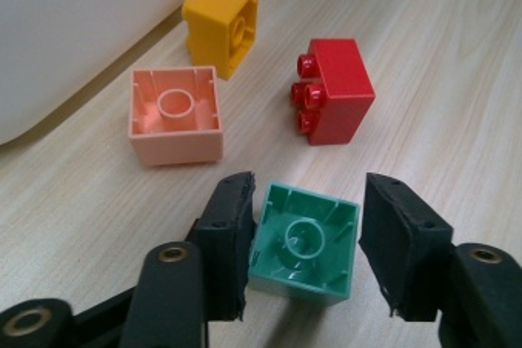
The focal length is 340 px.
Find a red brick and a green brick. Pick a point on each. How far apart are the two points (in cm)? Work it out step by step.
Red brick: at (333, 87), depth ≈ 12.4 cm
Green brick: at (305, 248), depth ≈ 10.5 cm
Offset across the image ≈ 5.7 cm
Depth offset = 12.4 - 10.5 = 1.9 cm
Straight-line distance = √(offset across the image² + depth offset²) = √(5.7² + 1.9²) = 6.0 cm
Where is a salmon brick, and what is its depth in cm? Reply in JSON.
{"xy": [174, 116], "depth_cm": 11.8}
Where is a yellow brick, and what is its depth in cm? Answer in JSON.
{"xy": [220, 31], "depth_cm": 13.6}
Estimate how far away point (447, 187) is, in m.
0.149
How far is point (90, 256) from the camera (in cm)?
11.5
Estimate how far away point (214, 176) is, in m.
0.135
